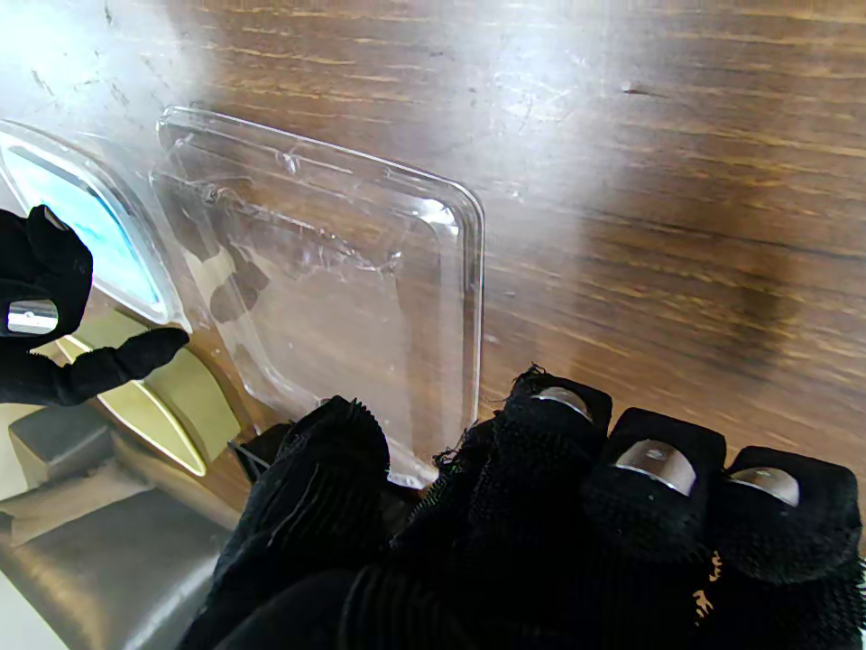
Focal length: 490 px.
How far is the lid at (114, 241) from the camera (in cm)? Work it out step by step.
Real span ~ 16.6 cm
Edge pixels: (1, 122), (181, 310)
Apparent span = sqrt((181 - 1)**2 + (310 - 122)**2) = 260 px
Distance = focal length * real span / apparent span = 490 * 16.6 / 260 = 31.3 cm
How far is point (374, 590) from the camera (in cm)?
7.2
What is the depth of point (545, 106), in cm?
12.2
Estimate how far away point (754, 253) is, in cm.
11.6
